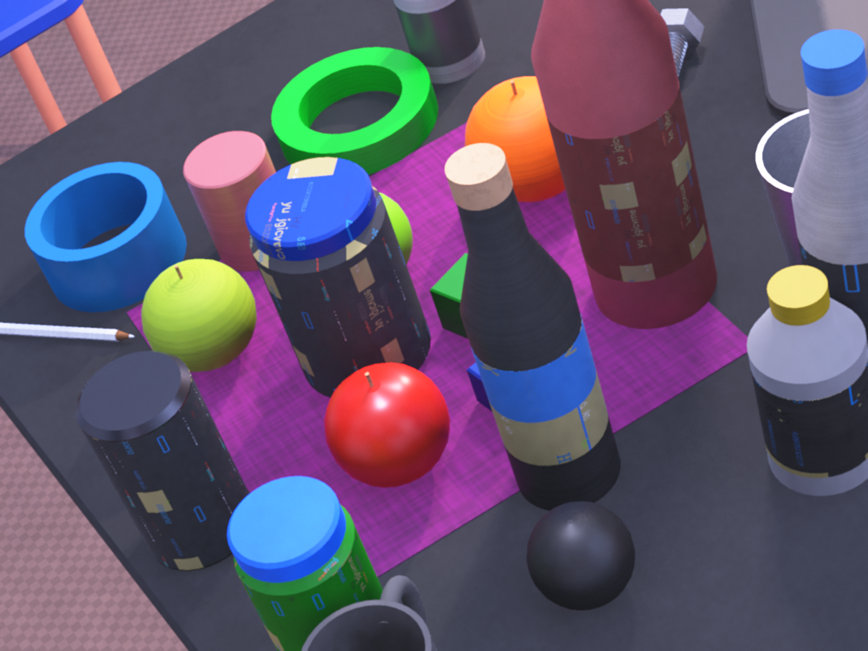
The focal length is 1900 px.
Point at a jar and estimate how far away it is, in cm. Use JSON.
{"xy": [299, 558], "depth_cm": 91.2}
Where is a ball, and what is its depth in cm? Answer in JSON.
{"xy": [581, 555], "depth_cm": 96.7}
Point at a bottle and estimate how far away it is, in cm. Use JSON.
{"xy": [529, 342], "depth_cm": 96.2}
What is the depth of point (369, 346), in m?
1.119
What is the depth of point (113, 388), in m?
1.036
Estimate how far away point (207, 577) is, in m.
1.087
